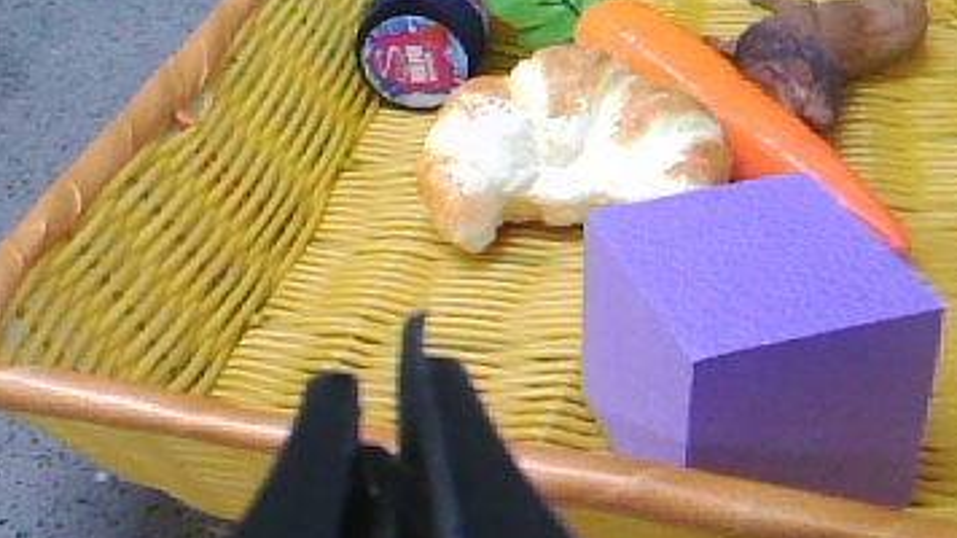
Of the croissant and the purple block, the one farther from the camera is the croissant.
